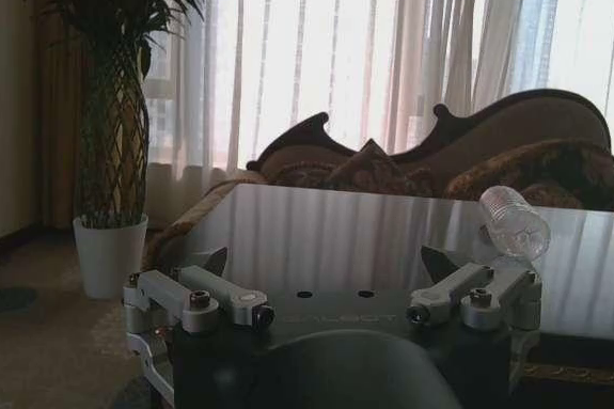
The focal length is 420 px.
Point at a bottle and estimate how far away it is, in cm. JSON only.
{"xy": [517, 227], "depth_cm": 50.8}
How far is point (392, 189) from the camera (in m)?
1.679
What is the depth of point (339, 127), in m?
2.651
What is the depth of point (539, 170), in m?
1.736
